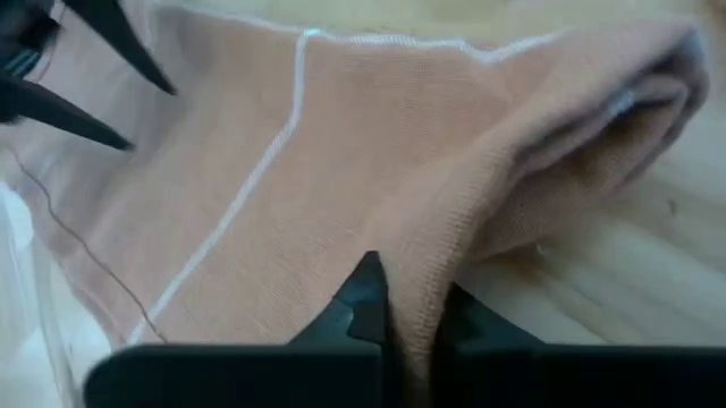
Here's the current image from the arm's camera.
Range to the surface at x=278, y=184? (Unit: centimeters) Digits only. 17.0
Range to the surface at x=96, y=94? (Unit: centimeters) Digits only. 28.2
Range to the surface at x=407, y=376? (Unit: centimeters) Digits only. 7.6
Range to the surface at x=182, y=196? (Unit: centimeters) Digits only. 19.8
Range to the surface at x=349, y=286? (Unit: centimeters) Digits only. 7.8
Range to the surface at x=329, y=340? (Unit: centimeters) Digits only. 5.7
